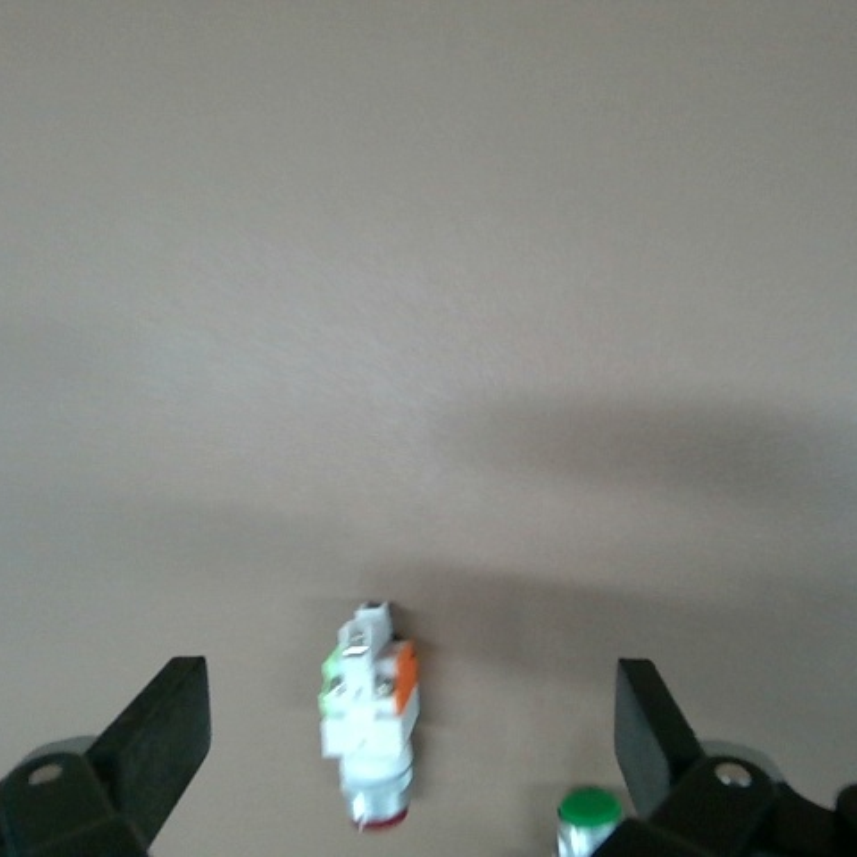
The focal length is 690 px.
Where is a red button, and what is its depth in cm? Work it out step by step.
Position in the image: (370, 716)
Endpoints: (320, 718), (419, 714)
Span in the image = sqrt((419 - 320)^2 + (718 - 714)^2) = 99 px
Actual span: about 3.9 cm
Distance from the camera = focal length * actual span / span in the image = 690 * 3.9 / 99 = 27.2 cm
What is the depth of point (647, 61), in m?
0.263
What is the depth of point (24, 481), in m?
0.304
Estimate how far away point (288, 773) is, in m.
0.296
